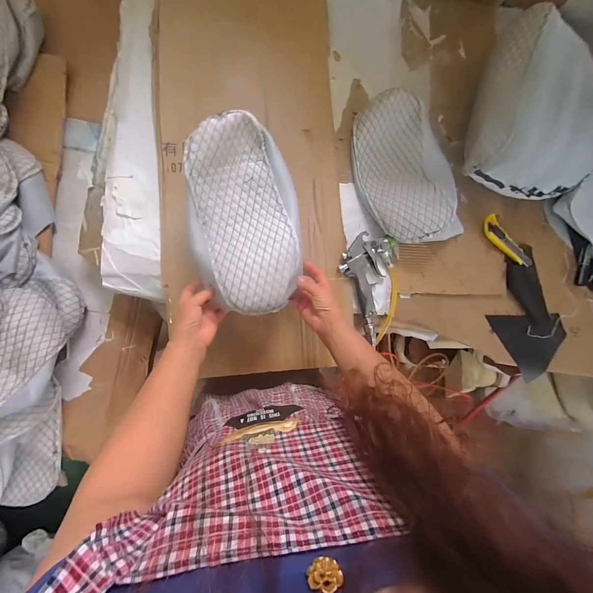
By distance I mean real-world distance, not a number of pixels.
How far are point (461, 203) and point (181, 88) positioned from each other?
0.63m

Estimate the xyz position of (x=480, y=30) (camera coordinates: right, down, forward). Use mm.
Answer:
(420, -605, 638)

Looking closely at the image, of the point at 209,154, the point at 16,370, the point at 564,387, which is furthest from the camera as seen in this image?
the point at 564,387

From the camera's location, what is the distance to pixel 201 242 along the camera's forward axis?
469 mm

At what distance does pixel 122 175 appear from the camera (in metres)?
0.57

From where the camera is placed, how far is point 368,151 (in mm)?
597

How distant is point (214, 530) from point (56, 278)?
620 mm

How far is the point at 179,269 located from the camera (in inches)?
21.71

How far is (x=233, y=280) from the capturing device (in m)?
0.45

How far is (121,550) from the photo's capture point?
0.573 feet

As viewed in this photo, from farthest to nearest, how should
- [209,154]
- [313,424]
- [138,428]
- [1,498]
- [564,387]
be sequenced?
[564,387]
[1,498]
[209,154]
[138,428]
[313,424]

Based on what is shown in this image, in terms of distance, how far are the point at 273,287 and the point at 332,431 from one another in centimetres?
24.3

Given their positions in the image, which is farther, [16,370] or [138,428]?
[16,370]

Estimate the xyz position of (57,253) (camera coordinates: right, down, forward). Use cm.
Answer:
(-53.4, -9.7, 62.6)

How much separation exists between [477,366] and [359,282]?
2.940ft

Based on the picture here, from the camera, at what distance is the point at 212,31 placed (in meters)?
0.61

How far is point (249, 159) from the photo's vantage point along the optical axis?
0.48m

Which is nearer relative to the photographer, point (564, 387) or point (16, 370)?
point (16, 370)

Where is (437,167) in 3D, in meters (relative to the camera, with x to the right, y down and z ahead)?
(0.300, -0.274, 0.596)

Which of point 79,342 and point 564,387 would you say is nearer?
point 79,342

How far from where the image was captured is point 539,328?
0.63 meters

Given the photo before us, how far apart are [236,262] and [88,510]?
33.6 cm

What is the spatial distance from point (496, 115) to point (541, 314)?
428mm
